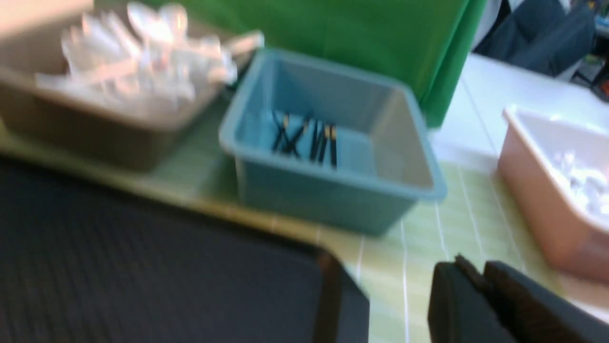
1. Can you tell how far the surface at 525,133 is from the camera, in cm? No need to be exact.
57
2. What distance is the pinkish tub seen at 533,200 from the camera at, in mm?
541
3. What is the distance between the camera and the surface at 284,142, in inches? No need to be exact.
23
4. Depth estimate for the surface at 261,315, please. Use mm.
339
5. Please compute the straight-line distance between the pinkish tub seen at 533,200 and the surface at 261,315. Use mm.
383
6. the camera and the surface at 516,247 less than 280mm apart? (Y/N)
N
